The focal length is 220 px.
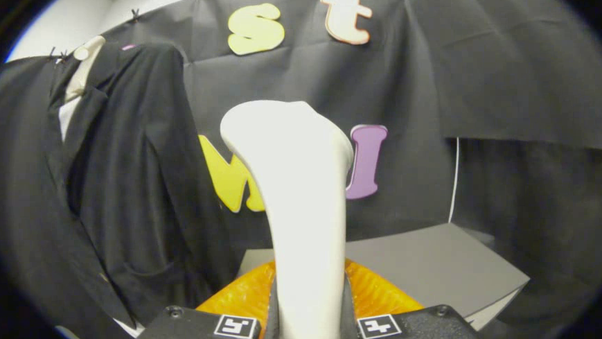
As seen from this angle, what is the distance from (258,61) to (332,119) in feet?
1.087

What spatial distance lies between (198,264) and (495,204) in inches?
32.16

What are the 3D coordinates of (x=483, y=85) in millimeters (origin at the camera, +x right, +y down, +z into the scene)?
(512, -278, 424)

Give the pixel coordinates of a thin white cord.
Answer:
[455,181]

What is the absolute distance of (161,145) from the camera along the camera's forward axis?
237 millimetres

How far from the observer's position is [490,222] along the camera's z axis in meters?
0.525

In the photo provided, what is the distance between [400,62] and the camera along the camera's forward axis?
2.170ft

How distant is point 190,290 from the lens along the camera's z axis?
0.265m

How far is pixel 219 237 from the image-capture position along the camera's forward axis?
0.329m

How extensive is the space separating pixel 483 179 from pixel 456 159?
6.20 inches

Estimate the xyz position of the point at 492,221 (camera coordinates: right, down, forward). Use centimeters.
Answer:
(63.4, 19.9, 51.1)

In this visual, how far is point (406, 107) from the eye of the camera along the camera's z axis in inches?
28.17

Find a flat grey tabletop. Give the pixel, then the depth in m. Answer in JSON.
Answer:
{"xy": [452, 265], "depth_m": 0.319}

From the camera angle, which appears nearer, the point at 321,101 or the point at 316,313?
the point at 316,313

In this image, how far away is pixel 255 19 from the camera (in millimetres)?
596

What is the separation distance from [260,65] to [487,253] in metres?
0.855

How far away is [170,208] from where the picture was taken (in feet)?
0.847

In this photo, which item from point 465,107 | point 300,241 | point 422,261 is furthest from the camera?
point 465,107

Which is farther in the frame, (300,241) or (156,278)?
(156,278)
